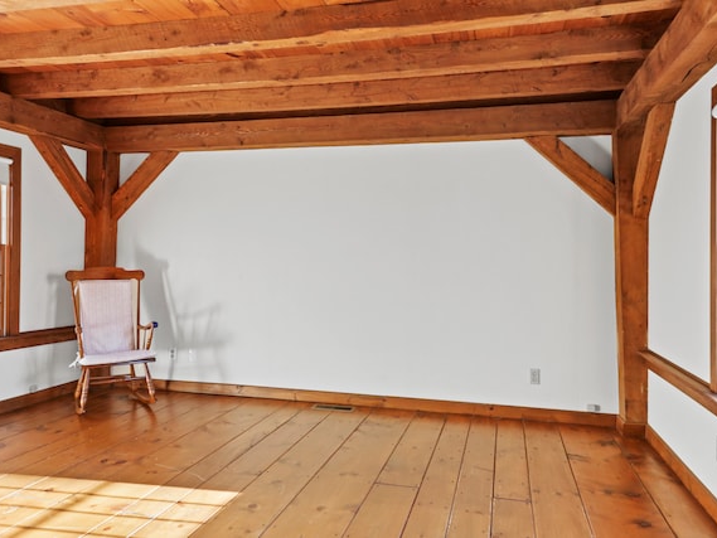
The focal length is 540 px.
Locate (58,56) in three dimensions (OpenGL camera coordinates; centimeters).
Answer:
(-173, 123, -313)

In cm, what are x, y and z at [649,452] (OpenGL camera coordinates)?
(184, -117, -343)

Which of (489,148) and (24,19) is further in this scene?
(489,148)

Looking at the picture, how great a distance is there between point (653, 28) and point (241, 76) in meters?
2.41

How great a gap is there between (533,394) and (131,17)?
12.1 feet

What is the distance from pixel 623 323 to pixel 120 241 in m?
4.41

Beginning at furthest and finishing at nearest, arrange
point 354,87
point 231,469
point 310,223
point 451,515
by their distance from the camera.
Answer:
point 310,223 > point 354,87 > point 231,469 > point 451,515

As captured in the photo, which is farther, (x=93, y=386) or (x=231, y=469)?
(x=93, y=386)

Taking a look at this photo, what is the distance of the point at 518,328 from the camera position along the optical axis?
13.8 ft

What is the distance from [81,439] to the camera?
11.9ft

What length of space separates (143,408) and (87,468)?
1306mm

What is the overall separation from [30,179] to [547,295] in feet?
14.0

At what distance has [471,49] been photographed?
3130 millimetres

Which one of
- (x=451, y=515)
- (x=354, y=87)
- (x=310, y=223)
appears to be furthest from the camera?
(x=310, y=223)

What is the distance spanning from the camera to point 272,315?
4794mm

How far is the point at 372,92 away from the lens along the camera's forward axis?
12.6ft

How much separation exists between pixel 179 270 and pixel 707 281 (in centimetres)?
412

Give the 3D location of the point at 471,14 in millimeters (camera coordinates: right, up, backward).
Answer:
(533, 1197, -2546)

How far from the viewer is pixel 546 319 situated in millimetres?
4166

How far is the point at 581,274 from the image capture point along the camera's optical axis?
4.11 m

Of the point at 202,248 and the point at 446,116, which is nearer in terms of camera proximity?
the point at 446,116

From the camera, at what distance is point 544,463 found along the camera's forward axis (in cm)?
327

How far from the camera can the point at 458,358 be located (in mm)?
4343
